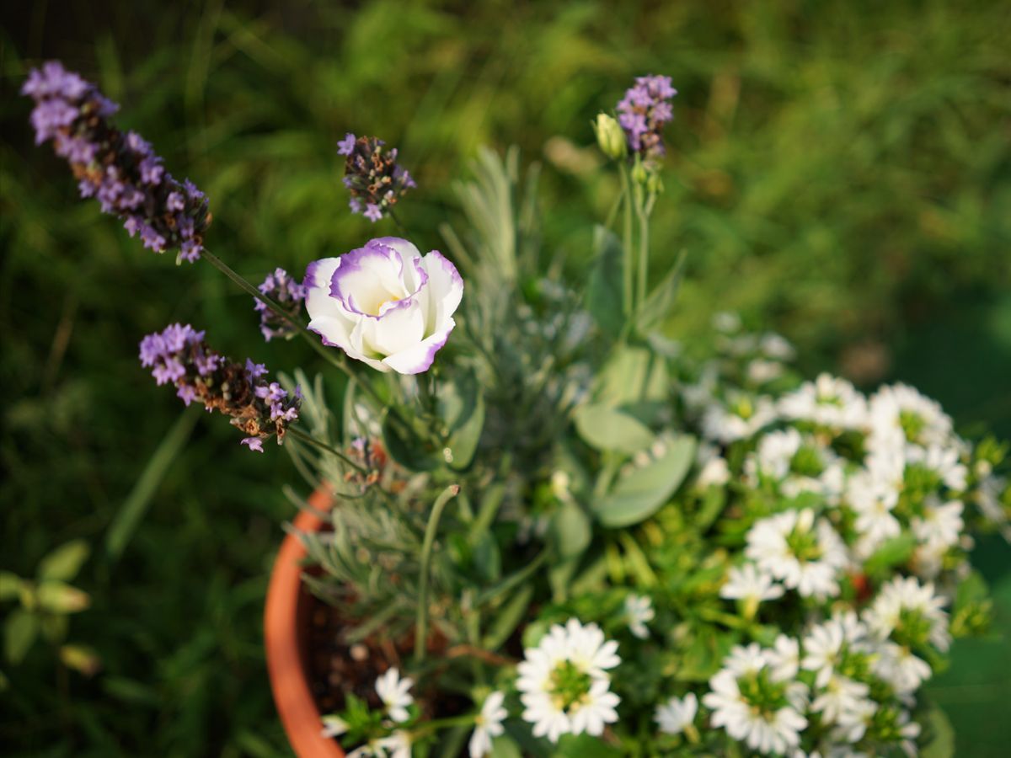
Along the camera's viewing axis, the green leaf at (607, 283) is 0.53 m out.
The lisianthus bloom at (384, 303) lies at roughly 0.40 m from the camera.
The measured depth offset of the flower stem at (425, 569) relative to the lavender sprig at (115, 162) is 0.09 m.
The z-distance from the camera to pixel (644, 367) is 0.53 m.
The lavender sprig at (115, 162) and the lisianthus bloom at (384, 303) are 0.09 m apart.
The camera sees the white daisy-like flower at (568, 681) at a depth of 0.46 m.
